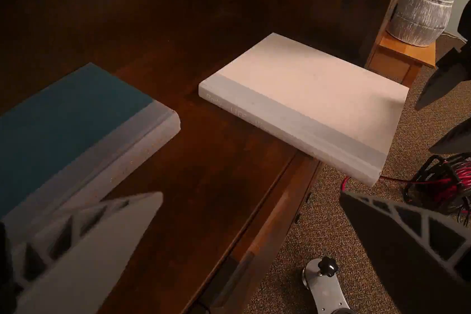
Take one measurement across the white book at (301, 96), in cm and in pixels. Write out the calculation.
Actual size ≈ 23.6 cm
Edges: (228, 63), (392, 138)
Apparent size = √((392 − 228)² + (138 − 63)²) = 180 px
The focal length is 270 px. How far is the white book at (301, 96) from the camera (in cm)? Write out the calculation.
Distance = focal length × actual size ÷ apparent size = 270 × 23.6 ÷ 180 = 35.4 cm
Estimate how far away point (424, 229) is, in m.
0.071
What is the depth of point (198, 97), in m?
0.361
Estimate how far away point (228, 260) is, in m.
0.230
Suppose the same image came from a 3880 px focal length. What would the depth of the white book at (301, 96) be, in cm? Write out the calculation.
Distance = focal length × actual size ÷ apparent size = 3880 × 23.6 ÷ 180 = 508.7 cm
